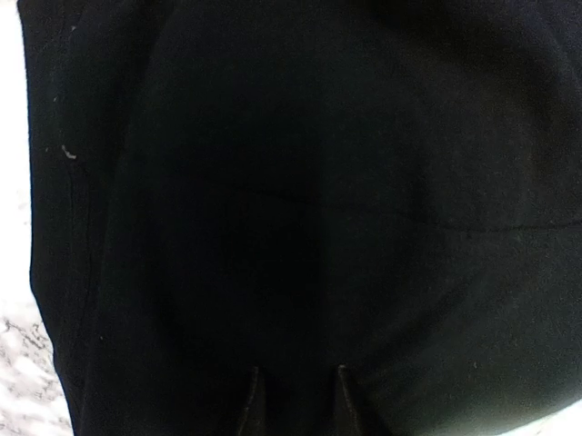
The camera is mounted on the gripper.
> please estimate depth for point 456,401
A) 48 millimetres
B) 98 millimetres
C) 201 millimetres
B
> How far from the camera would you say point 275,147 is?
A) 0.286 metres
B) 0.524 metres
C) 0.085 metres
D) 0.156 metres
C
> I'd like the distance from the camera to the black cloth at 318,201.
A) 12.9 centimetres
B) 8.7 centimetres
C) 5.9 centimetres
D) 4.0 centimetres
B
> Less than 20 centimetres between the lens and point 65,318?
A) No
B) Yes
B
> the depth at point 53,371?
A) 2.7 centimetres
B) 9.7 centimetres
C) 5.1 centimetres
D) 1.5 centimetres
B
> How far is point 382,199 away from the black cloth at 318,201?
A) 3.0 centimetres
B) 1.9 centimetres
B
